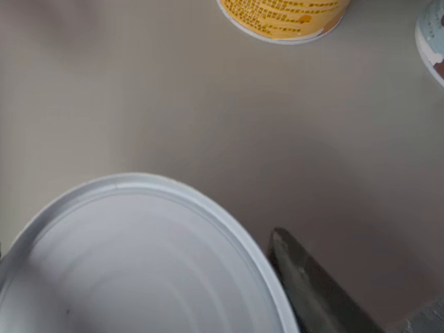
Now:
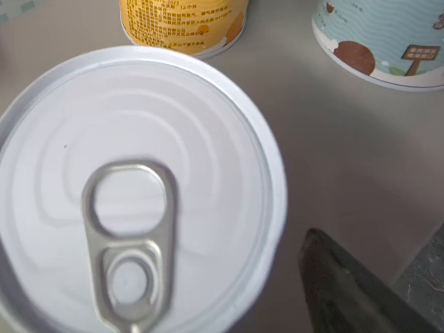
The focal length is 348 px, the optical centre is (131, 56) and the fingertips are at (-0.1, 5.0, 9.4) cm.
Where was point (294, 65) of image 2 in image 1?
[387, 70]
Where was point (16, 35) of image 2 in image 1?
out of view
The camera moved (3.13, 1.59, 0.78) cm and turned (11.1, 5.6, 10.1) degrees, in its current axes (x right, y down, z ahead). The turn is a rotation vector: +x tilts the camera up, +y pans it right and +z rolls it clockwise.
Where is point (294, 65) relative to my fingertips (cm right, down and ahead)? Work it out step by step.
Same point in image 1: (387, 70)
Lens distortion: small
Without the rotation = (387, 70) rotated by (-11.1, -5.6, -10.1) degrees = (345, 95)
Disparity in x = 345 − 294 = 51 px
Pixels from centre = 345 − 131 = 214 px
Depth = (focal length × move right − pixels from centre × move ahead) / disparity = (348 × 3.13 − 214 × 0.78) / 51 = (1089.24 − 166.92) / 51 = 922.32 / 51 = 18.1 cm
Right of the camera = (x − centre x) × depth / focal length = (294 − 131) × 18.1 / 348 = 8.5 cm
Down from the camera = (y − centre y) × depth / focal length = (65 − 56) × 18.1 / 348 = 0.5 cm
Offset = (right, down, depth) − fingertips = (8.5, 0.5, 18.1) − (-0.1, 5.0, 9.4) = (8.6, -4.5, 8.7) cm
Between the fingers? no
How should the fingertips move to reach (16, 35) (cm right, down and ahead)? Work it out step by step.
Same point in image 1: out of view, so can't triangulate
Depth ≈ 21.1 cm
Right of the camera = (x − centre x) × depth / focal length = (16 − 131) × 21.1 / 348 = -7.0 cm
Down from the camera = (y − centre y) × depth / focal length = (35 − 56) × 21.1 / 348 = -1.3 cm
Offset = (right, down, depth) − fingertips = (-7.0, -1.3, 21.1) − (-0.1, 5.0, 9.4) = (-6.9, -6.3, 11.7) cm
Between the fingers? no
